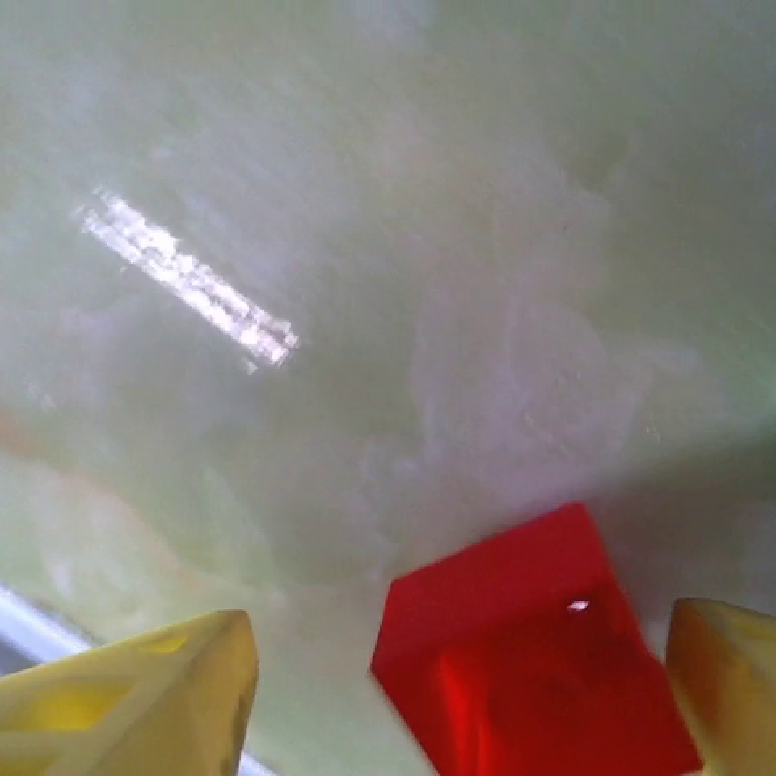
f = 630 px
Is the small red studded plastic brick less than 40 mm from the gripper's fingertips?
yes

